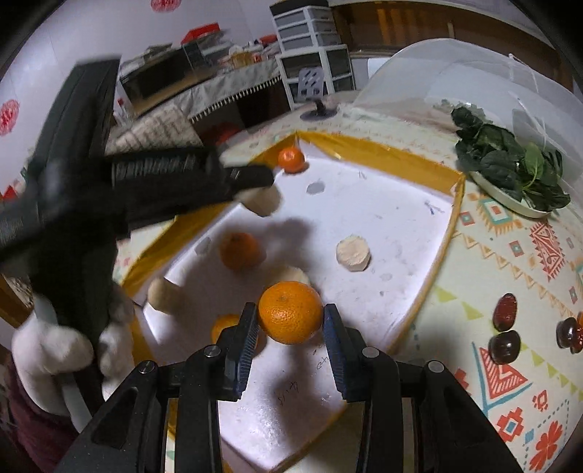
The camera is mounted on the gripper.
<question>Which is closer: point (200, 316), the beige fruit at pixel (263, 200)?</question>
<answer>Closer: the beige fruit at pixel (263, 200)</answer>
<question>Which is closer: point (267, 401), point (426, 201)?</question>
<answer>Closer: point (267, 401)</answer>
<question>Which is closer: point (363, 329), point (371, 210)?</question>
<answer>Closer: point (363, 329)</answer>
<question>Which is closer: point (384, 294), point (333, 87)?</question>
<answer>Closer: point (384, 294)</answer>
